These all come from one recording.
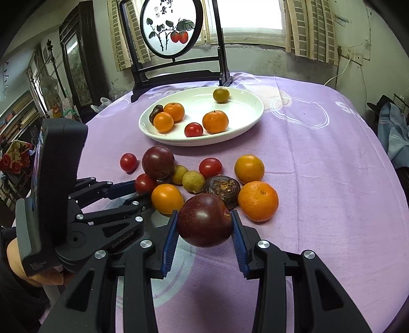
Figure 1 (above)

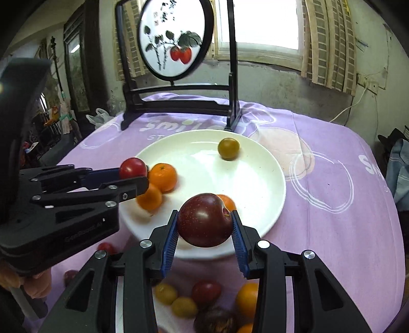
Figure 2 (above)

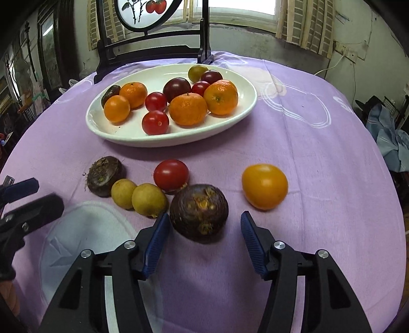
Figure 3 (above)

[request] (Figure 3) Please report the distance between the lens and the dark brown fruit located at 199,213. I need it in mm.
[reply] 104
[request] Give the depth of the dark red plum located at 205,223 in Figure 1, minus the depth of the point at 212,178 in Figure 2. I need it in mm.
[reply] -167
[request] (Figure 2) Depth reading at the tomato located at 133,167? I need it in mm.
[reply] 147
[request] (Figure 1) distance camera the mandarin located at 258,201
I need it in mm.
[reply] 145
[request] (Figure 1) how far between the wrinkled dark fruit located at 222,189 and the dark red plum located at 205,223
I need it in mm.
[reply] 77
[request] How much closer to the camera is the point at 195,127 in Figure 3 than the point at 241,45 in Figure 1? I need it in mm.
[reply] 584
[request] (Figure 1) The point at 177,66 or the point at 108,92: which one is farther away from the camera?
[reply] point at 108,92
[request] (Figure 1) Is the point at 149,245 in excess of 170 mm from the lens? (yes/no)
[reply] No.
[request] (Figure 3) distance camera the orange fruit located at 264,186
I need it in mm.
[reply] 113
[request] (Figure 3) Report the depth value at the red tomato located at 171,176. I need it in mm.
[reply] 124
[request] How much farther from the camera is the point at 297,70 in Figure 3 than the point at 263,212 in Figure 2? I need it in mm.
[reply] 163
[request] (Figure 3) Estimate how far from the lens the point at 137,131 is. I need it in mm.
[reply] 178
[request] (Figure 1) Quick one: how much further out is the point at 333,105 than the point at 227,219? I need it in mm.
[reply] 198
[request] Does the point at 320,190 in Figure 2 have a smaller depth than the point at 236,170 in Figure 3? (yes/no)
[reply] No.
